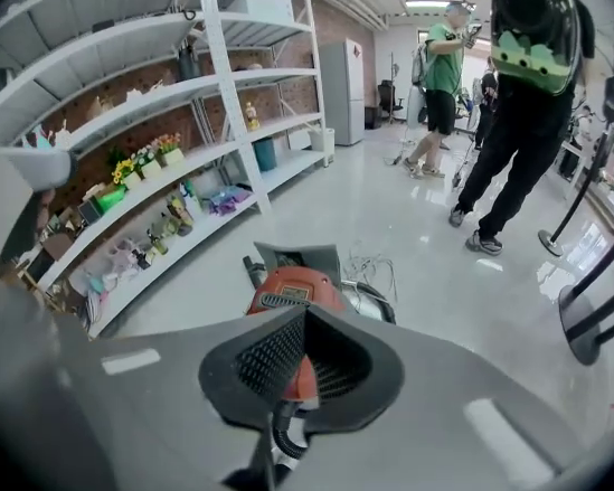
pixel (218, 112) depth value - 116.5 cm
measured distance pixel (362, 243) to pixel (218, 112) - 164.9 cm
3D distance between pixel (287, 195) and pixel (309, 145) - 128.0 cm
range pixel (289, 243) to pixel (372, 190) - 84.3 cm
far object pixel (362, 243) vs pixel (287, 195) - pixel (287, 195)
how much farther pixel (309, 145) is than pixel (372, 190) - 90.3 cm
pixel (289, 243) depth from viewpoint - 104.3 cm
